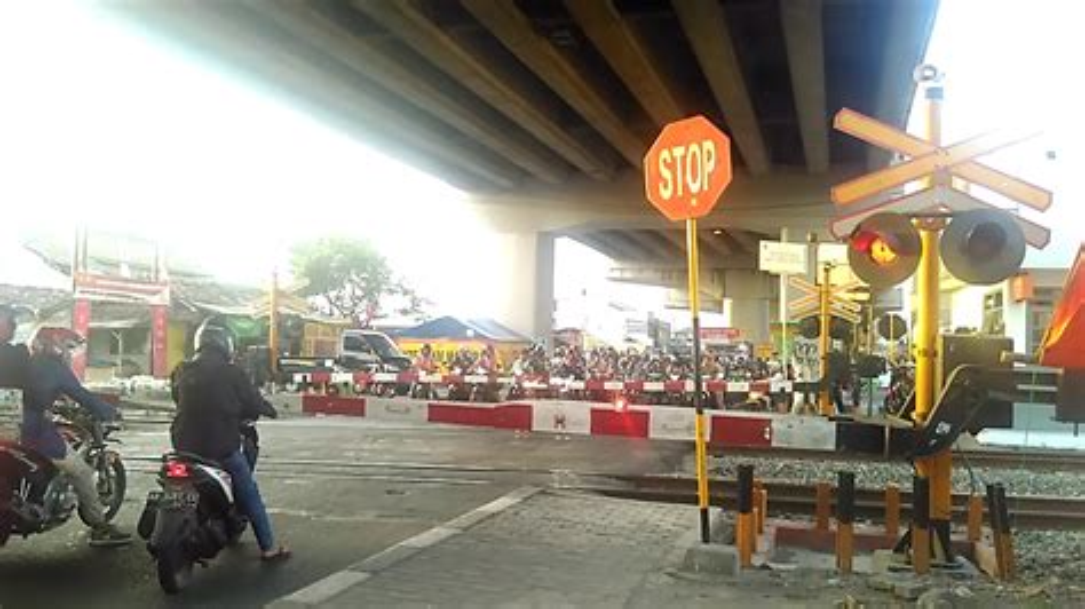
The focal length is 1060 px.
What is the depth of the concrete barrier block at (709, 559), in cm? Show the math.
Endpoints: (682, 559), (739, 565)
Actual size ≈ 38.0 cm
Size in pixels = √((739 − 682)² + (565 − 559)²) = 57 px
Distance = focal length × actual size / size in pixels = 1060 × 38.0 / 57 = 706.7 cm
